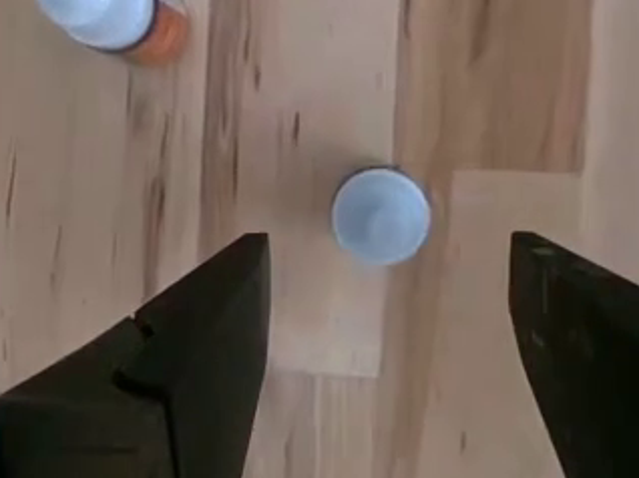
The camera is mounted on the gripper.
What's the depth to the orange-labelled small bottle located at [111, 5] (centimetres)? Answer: 11.4
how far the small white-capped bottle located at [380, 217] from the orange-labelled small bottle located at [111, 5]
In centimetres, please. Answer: 6.0
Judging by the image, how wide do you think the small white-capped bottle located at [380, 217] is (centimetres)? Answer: 1.7
